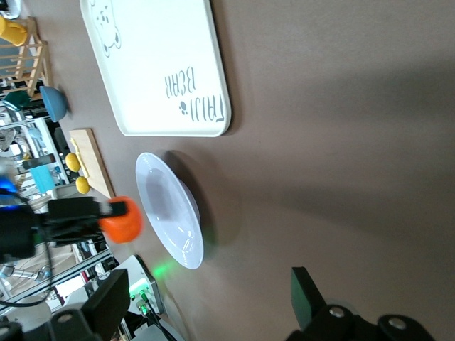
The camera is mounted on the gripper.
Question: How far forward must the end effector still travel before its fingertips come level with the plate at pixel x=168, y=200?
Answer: About 35.7 centimeters.

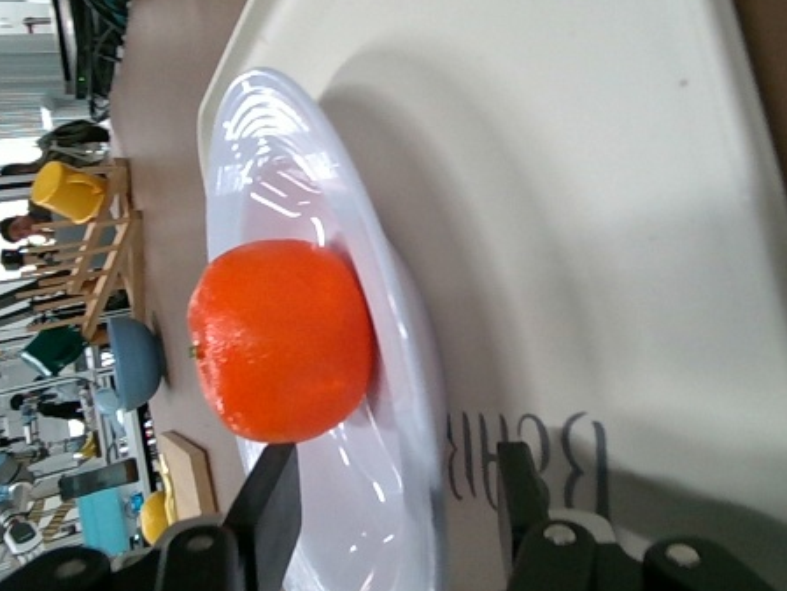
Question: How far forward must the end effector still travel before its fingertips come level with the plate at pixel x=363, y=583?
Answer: About 6.8 centimeters.

